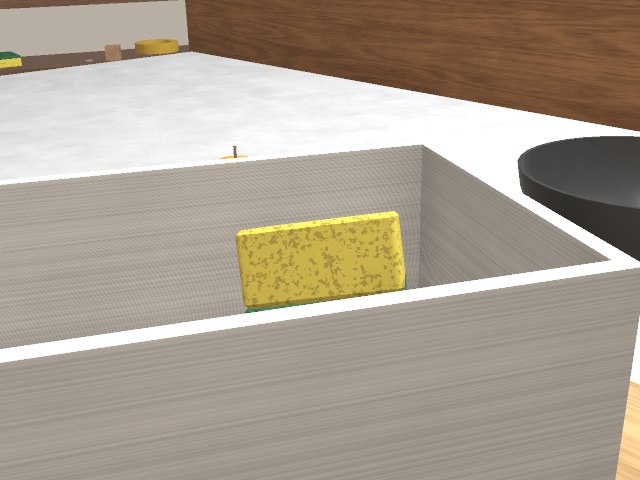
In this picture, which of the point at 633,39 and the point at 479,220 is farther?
the point at 633,39

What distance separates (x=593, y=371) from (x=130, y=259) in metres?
0.253

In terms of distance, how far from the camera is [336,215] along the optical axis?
1.490ft

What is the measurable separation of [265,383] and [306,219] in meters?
0.202

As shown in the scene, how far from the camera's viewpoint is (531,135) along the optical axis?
37.31 inches

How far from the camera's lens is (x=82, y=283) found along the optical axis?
426 millimetres

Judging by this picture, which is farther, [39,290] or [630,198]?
[630,198]

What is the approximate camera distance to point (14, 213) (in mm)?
403

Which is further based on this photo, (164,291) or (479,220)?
(164,291)

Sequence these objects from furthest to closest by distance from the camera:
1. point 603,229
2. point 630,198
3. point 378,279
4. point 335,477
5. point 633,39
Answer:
point 633,39
point 630,198
point 603,229
point 378,279
point 335,477

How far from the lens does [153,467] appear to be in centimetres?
25.6

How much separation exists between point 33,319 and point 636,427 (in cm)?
32.5

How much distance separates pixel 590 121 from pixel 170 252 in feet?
2.408

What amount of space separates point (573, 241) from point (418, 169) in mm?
158

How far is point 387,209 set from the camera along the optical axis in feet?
1.515

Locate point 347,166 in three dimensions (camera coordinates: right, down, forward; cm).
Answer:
(1.6, -4.3, 44.5)

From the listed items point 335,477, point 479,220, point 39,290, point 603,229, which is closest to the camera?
point 335,477

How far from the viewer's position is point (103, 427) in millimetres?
246

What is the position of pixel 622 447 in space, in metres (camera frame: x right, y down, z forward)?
(0.148, 0.101, 0.376)

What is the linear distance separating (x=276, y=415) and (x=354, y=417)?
0.094ft

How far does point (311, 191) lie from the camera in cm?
44.4

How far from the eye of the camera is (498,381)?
11.17 inches

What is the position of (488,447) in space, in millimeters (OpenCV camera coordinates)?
(64, 79, 294)
